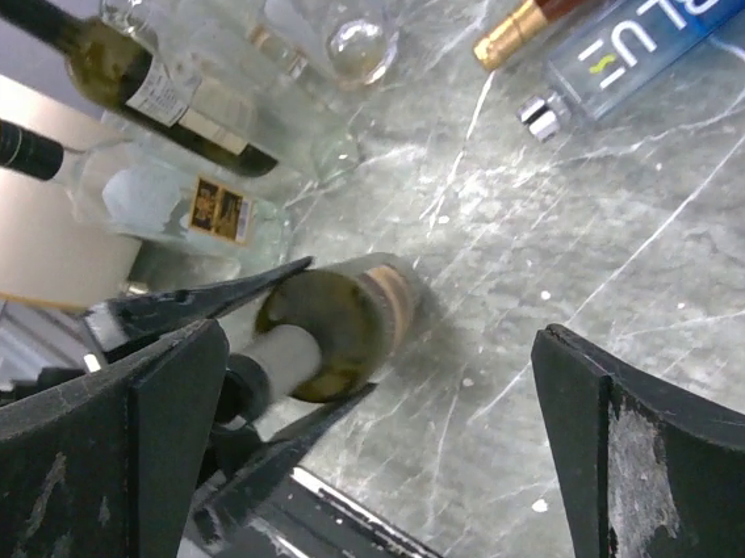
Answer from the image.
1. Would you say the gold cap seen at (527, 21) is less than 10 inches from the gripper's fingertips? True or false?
False
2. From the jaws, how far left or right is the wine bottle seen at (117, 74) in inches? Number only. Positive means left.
8.3
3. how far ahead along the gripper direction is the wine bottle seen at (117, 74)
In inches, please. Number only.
12.1
